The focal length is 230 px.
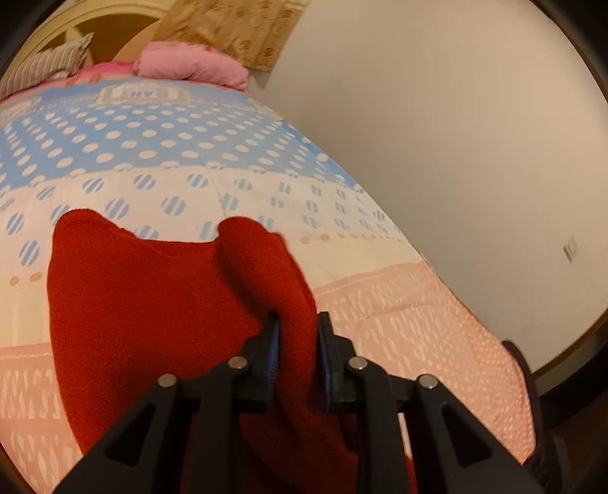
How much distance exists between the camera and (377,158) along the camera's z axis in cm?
114.3

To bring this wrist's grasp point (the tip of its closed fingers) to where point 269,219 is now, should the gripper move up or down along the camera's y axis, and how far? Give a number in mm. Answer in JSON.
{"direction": "up", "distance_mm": 87}

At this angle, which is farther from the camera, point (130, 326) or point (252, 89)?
point (252, 89)

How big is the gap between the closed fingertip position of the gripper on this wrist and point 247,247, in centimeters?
5.0

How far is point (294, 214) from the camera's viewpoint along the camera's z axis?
1.089 ft

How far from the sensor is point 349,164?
1.278 m

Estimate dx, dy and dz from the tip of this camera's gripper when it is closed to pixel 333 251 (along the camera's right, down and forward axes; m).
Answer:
(0.049, -0.046, 0.185)

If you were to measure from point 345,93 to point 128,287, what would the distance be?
1.505m

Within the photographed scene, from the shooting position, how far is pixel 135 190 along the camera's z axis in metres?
0.223

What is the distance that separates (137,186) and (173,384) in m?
0.262

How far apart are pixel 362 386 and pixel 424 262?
492mm

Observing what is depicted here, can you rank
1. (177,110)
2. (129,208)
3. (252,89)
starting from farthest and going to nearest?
(252,89) → (177,110) → (129,208)

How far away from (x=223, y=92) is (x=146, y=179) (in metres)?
0.737

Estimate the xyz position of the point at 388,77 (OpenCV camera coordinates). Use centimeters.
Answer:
(51.0, -101.1, 92.2)

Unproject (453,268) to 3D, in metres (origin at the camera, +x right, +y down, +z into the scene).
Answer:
(0.794, 0.046, 0.993)

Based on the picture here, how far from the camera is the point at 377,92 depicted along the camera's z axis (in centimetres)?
100.4

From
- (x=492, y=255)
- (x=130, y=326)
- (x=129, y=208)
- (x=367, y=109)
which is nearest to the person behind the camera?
(x=130, y=326)

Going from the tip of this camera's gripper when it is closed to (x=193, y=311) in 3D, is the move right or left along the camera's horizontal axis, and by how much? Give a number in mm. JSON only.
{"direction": "left", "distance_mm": 71}

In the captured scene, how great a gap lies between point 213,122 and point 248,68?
120.2cm

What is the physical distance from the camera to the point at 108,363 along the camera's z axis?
10.1 cm

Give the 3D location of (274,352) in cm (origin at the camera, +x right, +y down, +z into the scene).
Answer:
(-0.9, 3.7, 8.9)

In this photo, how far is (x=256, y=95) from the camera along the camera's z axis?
139.9 centimetres

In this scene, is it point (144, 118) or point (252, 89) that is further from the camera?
point (252, 89)

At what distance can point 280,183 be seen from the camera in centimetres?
37.6

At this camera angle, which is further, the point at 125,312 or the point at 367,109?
the point at 367,109

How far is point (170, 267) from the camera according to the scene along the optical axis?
0.168 m

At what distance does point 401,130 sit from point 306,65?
88.0 cm
